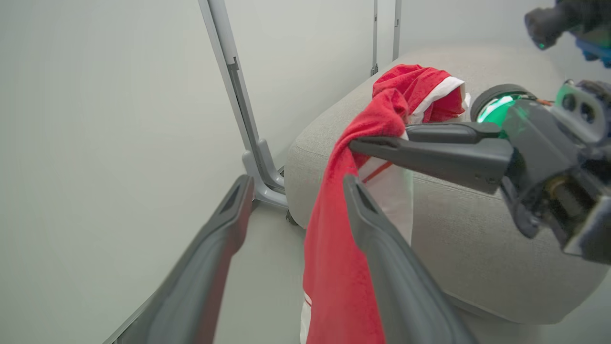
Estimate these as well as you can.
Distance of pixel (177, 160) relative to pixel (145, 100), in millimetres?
150 mm
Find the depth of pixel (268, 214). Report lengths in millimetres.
838 mm
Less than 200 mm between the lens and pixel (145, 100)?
No
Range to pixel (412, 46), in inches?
53.0 in
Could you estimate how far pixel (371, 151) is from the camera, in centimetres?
13.8 cm
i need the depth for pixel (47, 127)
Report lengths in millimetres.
355 mm
